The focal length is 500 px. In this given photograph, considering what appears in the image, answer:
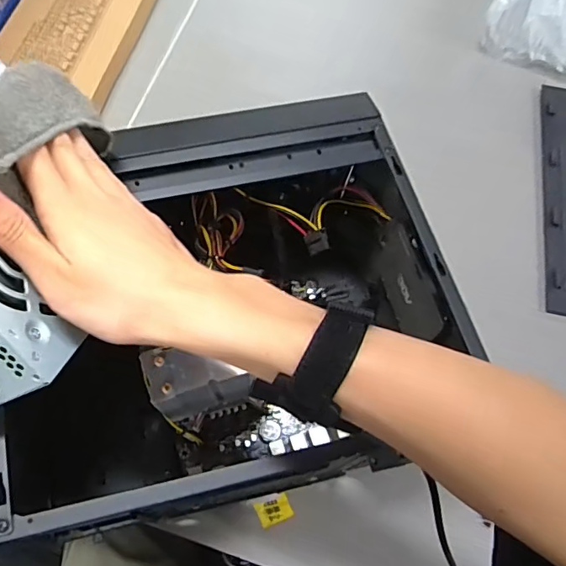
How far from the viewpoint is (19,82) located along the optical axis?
28.9 centimetres

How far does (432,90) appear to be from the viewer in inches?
28.96

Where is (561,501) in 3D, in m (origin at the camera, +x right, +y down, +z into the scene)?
(0.106, 0.086, 0.196)

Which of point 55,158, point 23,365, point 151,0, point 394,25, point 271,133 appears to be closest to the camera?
point 23,365

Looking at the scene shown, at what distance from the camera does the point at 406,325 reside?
449 millimetres

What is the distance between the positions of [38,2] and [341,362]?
684 millimetres

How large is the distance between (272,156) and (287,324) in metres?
0.234

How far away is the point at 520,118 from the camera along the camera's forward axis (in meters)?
0.698

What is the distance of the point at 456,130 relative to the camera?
70.5 cm

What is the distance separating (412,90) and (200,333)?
610 millimetres

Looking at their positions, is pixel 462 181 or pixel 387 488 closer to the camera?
pixel 387 488

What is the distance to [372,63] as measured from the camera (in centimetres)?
76.3

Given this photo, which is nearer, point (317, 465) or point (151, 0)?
point (317, 465)

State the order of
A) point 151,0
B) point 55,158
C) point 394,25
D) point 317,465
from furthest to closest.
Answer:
1. point 394,25
2. point 151,0
3. point 317,465
4. point 55,158

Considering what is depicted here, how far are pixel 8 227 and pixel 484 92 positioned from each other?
0.664 meters

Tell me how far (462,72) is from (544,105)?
11.3cm

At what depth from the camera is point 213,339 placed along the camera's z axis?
0.237 metres

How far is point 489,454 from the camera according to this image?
210 mm

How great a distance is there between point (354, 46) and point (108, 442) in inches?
25.13

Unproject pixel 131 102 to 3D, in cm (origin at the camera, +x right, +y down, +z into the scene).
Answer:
(-19.8, -22.3, 65.0)

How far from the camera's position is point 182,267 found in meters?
0.258

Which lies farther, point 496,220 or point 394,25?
point 394,25

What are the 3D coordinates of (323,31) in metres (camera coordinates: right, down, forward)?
(0.050, -0.354, 0.785)
